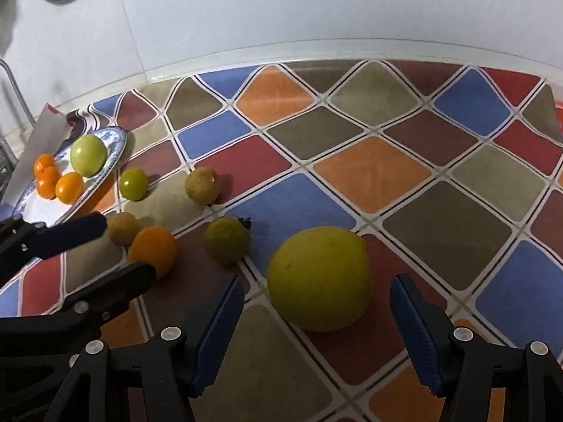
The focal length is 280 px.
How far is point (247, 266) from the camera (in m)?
0.161
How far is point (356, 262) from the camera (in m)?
0.110
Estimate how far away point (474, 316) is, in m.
0.124
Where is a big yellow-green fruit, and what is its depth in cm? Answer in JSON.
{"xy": [318, 278], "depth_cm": 10.6}
